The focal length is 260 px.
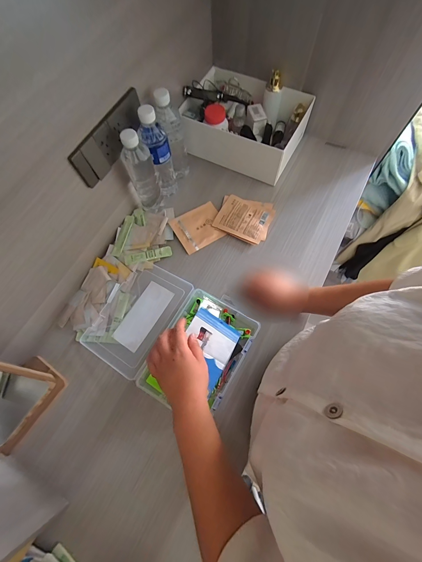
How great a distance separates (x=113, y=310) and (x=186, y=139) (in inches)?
19.01

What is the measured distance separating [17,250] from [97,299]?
0.18 m

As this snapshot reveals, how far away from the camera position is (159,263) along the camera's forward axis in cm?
61.6

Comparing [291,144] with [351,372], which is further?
[291,144]

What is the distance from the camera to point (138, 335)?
54.9cm

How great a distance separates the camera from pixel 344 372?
0.785ft

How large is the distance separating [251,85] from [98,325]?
0.72 m

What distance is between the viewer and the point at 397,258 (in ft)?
2.79

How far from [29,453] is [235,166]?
2.566 feet

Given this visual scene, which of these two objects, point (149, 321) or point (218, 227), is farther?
point (218, 227)

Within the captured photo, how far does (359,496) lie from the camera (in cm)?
16.8

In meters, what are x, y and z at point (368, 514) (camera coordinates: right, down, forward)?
(0.100, 0.148, 0.163)

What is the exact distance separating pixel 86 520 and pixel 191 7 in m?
1.03

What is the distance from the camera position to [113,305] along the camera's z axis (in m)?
0.59

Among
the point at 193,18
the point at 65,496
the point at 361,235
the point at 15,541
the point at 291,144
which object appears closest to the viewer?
the point at 15,541

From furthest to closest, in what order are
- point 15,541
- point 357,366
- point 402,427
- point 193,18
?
point 193,18
point 15,541
point 357,366
point 402,427

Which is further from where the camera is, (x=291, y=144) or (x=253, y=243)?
(x=291, y=144)

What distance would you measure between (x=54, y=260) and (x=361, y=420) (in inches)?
22.35

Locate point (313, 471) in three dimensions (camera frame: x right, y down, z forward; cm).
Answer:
(8.0, 15.0, 20.2)

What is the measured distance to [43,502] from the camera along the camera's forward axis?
1.395ft

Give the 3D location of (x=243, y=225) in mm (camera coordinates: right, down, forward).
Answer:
(79, -136, 630)

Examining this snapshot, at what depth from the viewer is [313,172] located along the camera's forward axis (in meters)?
0.81

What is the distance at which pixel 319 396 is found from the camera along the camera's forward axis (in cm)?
24.3
